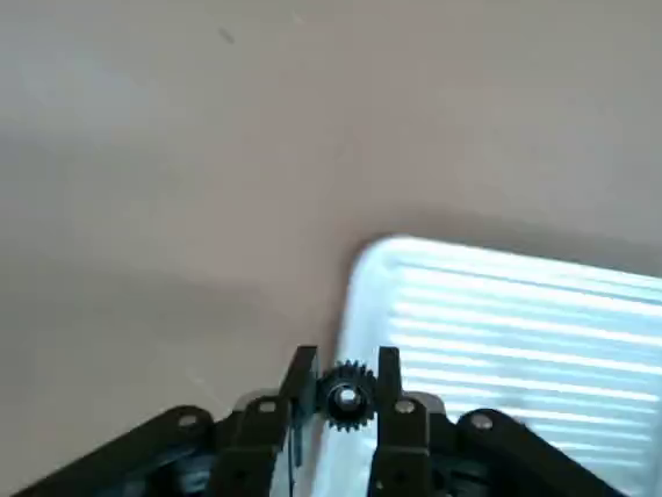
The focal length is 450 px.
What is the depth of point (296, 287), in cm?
26.4
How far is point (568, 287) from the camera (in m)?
0.287
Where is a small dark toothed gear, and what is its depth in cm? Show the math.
Pixel: (346, 387)
Edges: (346, 361), (346, 430)
Span in the image = 430 - 361 = 69 px
Real span ≈ 2.3 cm
Distance from the camera = focal length × real span / span in the image = 450 × 2.3 / 69 = 15.0 cm
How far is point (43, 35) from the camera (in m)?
0.228
